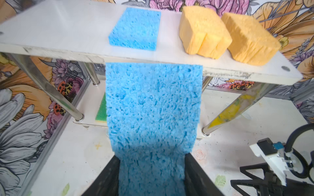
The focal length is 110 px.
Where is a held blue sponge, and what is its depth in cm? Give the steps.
Position in the image: (153, 105)
Endpoints: (108, 129), (197, 129)
Apparent size = 197 − 108 = 89 px
Physical size ≈ 6.5 cm
Depth = focal length × physical size / apparent size = 110 × 6.5 / 89 = 8.0 cm
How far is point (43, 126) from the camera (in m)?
0.42
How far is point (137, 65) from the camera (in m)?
0.07
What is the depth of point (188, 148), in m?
0.08
